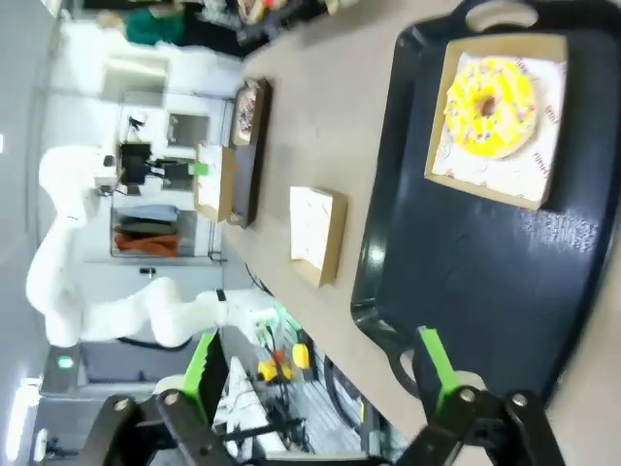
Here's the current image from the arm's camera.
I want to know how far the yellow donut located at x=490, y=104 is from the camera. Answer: 25.7 cm.
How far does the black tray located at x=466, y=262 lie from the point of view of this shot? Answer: 32.3 cm.
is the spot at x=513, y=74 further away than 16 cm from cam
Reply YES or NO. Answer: YES.
